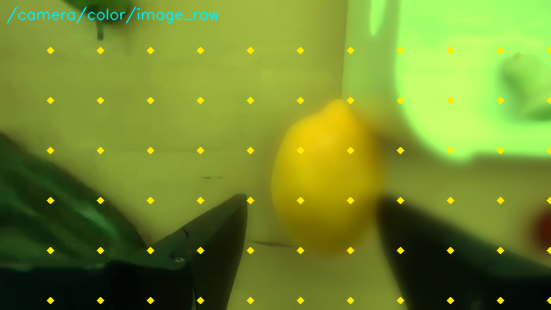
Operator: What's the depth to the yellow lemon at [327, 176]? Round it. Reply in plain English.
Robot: Along the camera's viewing axis, the yellow lemon at [327, 176] is 12 cm out.
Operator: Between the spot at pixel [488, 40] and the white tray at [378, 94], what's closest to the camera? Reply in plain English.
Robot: Weighing the spot at pixel [488, 40] against the white tray at [378, 94] for camera distance, the nearer is the white tray at [378, 94].
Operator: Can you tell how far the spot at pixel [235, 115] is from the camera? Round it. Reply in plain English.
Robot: Looking through the camera, the spot at pixel [235, 115] is about 15 cm away.
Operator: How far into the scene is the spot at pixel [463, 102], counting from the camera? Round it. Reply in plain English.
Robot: The range from the camera to the spot at pixel [463, 102] is 16 cm.
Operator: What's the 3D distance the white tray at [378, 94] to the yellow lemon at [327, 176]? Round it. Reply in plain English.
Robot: The estimated distance from the yellow lemon at [327, 176] to the white tray at [378, 94] is 4 cm.
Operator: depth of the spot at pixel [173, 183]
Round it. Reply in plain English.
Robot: The spot at pixel [173, 183] lies at roughly 16 cm from the camera.
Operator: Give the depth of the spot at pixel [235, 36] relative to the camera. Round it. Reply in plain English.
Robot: Relative to the camera, the spot at pixel [235, 36] sits at a depth of 15 cm.
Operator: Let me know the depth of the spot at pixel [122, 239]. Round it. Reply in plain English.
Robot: The photo places the spot at pixel [122, 239] at a depth of 14 cm.
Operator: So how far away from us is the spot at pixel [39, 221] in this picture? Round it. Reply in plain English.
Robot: Measured from the camera, the spot at pixel [39, 221] is 14 cm away.
